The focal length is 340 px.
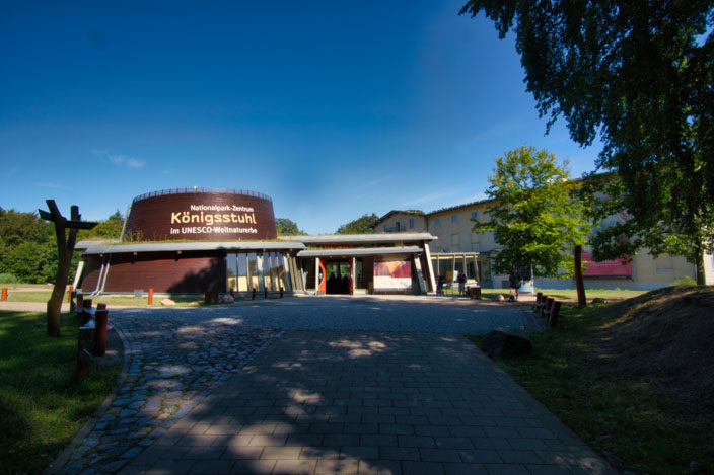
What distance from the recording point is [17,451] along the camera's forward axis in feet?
9.35

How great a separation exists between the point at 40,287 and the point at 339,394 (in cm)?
3540

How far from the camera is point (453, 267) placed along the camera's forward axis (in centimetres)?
3022

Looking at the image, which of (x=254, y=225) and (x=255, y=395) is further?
(x=254, y=225)

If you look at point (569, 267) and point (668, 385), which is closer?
point (668, 385)

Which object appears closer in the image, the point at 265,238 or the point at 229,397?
the point at 229,397

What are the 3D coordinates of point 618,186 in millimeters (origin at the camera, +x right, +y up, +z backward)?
(8014, 1556, -10523)

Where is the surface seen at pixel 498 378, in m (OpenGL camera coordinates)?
(2.07, -2.06, -5.01)

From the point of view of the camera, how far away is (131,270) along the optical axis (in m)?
20.7

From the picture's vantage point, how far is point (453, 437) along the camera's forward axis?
3217 millimetres

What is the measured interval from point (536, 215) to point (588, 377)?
11530mm

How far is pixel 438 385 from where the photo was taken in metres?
4.64

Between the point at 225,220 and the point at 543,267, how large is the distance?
18.4 meters

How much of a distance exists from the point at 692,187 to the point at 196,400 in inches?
292

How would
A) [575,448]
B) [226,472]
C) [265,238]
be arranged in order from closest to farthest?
[226,472], [575,448], [265,238]

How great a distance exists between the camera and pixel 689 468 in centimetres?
267

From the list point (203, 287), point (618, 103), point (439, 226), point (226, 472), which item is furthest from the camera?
point (439, 226)

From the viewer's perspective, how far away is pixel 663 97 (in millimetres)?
4812

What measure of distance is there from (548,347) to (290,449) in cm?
571

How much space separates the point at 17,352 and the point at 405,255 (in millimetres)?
18815

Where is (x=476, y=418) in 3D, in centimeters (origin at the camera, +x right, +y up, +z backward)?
(126, -192, -363)

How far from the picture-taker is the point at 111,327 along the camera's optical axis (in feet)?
25.3

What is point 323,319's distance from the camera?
10.2 m
